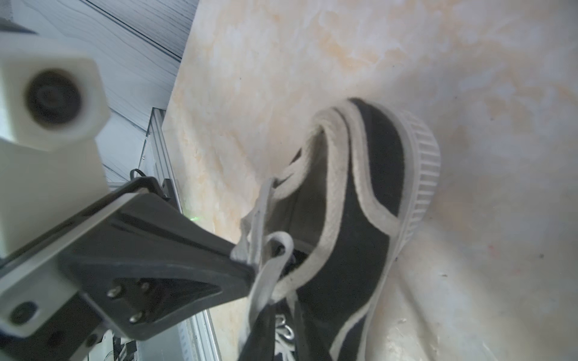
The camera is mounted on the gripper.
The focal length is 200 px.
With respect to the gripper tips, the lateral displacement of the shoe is 16 mm to the right.
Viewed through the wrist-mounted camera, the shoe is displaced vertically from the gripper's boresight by 40 mm up.
